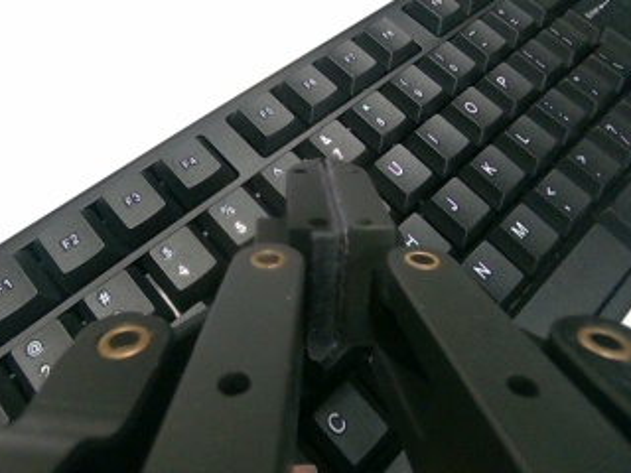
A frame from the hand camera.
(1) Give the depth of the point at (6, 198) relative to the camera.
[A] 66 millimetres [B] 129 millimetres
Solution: B
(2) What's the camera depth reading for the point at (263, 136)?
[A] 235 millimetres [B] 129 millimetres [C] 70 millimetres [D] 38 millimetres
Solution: B
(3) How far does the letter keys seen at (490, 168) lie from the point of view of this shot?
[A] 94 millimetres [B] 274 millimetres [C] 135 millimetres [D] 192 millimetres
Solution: C
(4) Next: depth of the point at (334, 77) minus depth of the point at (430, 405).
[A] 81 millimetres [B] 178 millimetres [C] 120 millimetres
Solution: A
